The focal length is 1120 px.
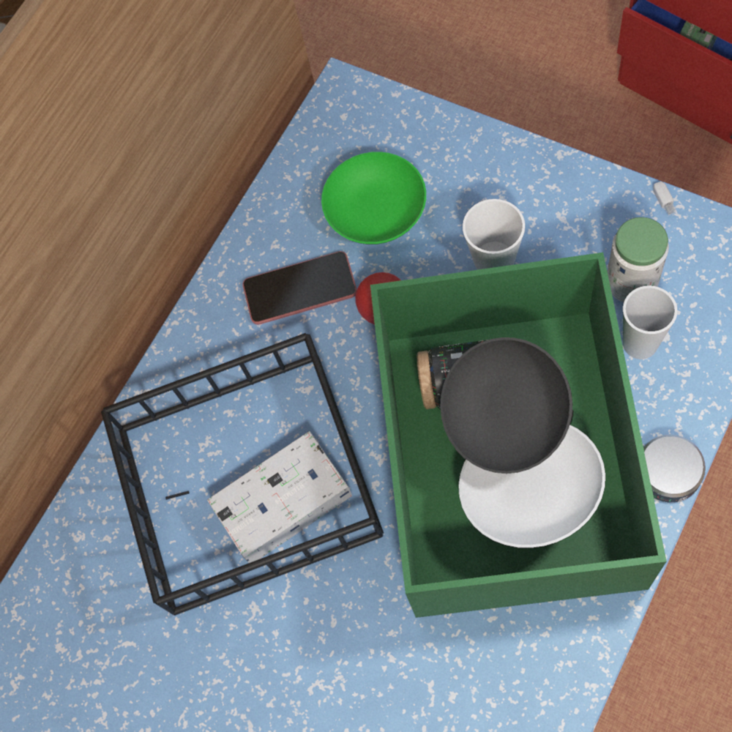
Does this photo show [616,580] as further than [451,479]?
No

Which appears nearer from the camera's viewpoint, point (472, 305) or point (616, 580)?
point (616, 580)

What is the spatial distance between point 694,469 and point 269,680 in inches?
24.05

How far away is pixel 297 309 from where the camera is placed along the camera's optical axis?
1.62 m

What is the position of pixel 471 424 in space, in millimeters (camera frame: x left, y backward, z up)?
(-134, -1422, -74)

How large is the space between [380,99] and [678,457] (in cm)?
72.6

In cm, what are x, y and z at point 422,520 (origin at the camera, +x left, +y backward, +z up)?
(-7.6, -149.2, -20.5)

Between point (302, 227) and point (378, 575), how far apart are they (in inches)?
21.27

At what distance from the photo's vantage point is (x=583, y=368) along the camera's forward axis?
1.55m

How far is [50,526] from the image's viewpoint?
61.03 inches

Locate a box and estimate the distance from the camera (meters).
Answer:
(279, 498), 1.479 meters

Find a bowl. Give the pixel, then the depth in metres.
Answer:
(536, 495), 1.421 metres

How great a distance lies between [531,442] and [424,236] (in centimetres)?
40.5

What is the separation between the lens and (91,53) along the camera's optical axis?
1.32 m

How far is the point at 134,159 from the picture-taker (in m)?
1.50

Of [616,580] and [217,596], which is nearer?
[616,580]

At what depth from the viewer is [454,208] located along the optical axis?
166.6cm

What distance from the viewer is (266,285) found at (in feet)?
5.39

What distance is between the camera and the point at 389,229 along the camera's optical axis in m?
1.66
